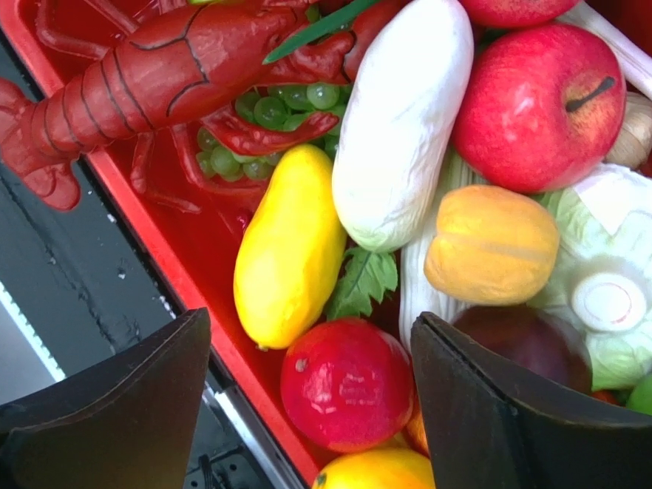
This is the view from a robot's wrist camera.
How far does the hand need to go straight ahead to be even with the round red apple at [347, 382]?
3.0 centimetres

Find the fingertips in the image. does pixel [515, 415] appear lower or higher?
lower

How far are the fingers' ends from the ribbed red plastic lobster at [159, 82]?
14.6 centimetres

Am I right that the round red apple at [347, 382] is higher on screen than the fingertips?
no

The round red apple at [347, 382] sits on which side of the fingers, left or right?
right

